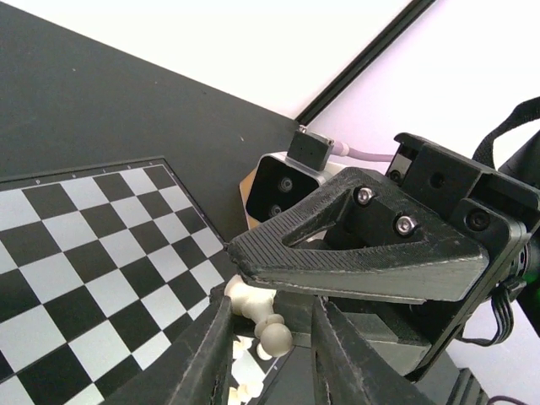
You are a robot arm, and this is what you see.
Q1. Please tell me the depth of the spot at pixel x=434, y=386 as seen from the camera. Answer in centimetres. Digits only.
A1. 56

Q2. What depth does the camera see the spot at pixel x=394, y=355 at, in centimetres? Digits only.
A2. 12

Q3. 16 cm: is the spot at pixel x=33, y=63 farther than that from the camera?
A3. Yes

Q4. Please tell me whether the spot at pixel x=512, y=223 or the spot at pixel x=28, y=300 is farther from the camera.
A4. spot at pixel x=28, y=300

Q5. Would you say the spot at pixel x=62, y=240 sits under 20 cm away from the camera?
A5. No

Q6. What's the depth of the spot at pixel x=434, y=81 in this frame, in centimetres? Digits only.
A6. 76

Q7. how far is the spot at pixel x=62, y=240 from the spot at pixel x=28, y=300 in real life
Answer in centimetres. Digits only.
A7. 5

Q8. What's the distance between the spot at pixel x=394, y=355 and the spot at pixel x=434, y=386, in centimetres? Digits only.
A8. 57

